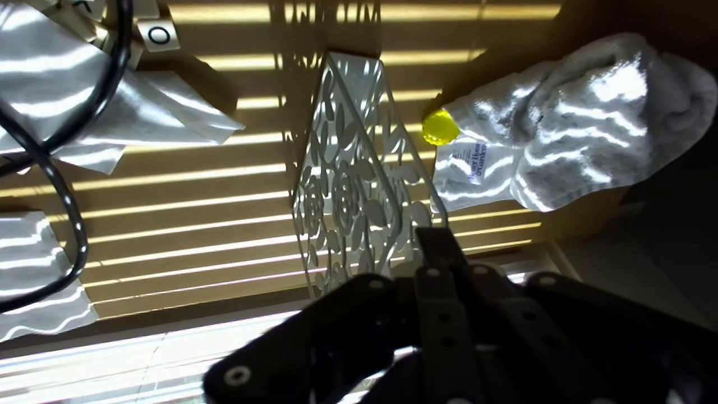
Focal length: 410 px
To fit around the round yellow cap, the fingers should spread 2.8 cm.
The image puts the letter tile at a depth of 24.4 cm.
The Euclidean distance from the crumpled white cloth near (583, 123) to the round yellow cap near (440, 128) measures 11.4 cm.
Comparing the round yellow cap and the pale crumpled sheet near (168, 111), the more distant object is the round yellow cap.
